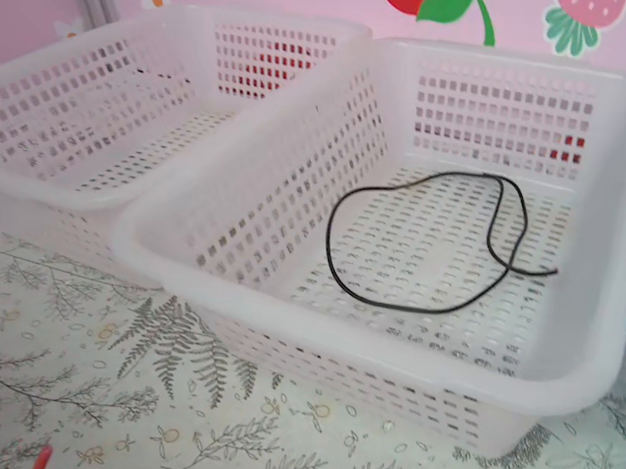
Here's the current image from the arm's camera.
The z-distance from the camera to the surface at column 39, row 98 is 21.2 inches.
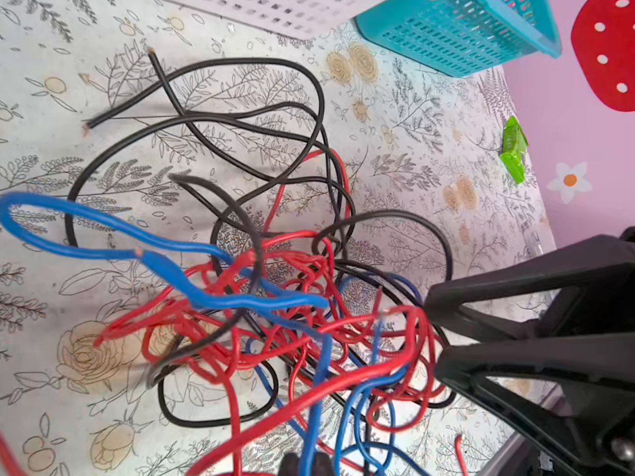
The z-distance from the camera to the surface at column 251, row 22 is 10.4 inches.
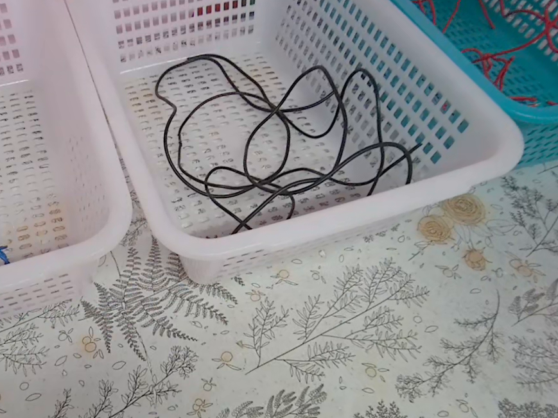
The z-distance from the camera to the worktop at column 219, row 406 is 11.7 inches.
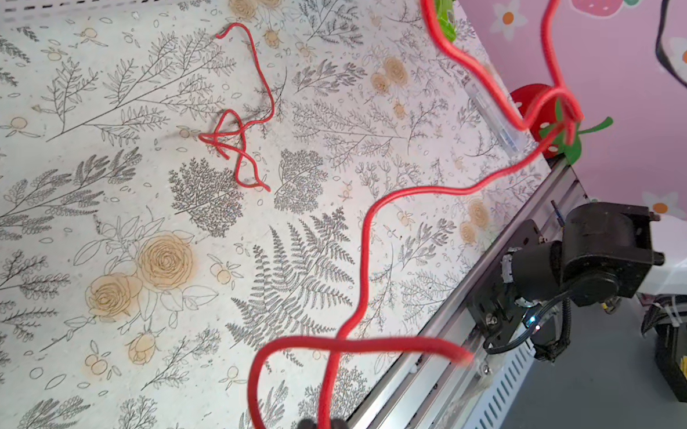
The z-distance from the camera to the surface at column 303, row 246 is 13.5 inches.
